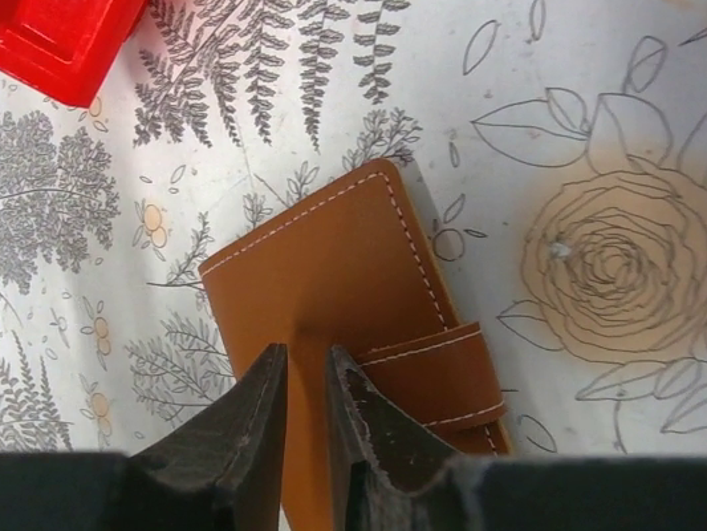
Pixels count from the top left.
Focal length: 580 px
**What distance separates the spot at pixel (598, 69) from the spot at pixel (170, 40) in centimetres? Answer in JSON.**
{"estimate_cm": 13.4}

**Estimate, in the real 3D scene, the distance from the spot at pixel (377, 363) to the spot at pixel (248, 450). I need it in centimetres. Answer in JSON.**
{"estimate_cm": 6.6}

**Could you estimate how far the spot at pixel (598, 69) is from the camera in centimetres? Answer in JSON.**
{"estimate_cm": 12.2}

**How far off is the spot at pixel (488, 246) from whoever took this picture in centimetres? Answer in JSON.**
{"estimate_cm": 13.9}

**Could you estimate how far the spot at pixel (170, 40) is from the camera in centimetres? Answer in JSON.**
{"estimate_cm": 18.9}

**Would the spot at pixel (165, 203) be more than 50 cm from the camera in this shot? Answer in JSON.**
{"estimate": false}

